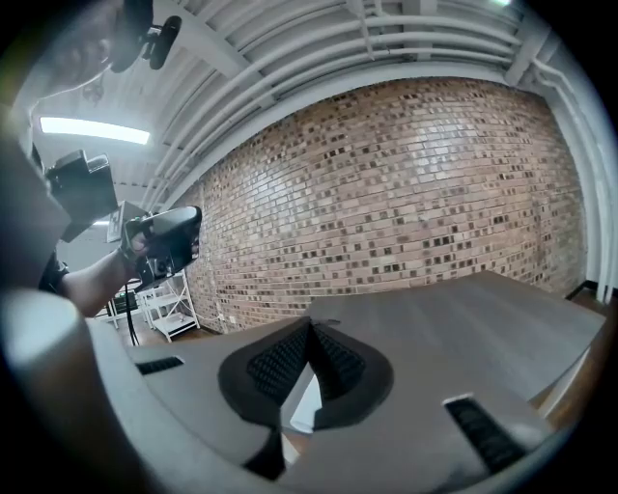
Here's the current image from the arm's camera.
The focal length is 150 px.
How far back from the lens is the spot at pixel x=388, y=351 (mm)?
353 millimeters

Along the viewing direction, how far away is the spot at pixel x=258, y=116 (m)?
1.278 meters

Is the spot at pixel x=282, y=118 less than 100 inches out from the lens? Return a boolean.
true

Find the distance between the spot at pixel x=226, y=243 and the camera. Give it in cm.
154.8 centimeters

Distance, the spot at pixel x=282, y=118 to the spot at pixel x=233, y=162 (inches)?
29.4 inches

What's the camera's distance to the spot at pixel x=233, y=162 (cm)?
145.8 centimeters

